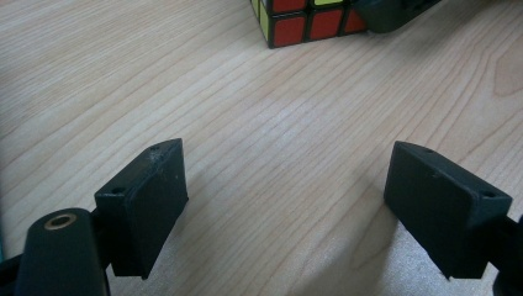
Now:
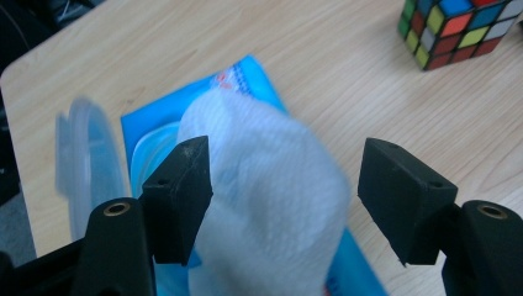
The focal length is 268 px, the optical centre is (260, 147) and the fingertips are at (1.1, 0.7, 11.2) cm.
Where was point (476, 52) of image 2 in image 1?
[342, 28]
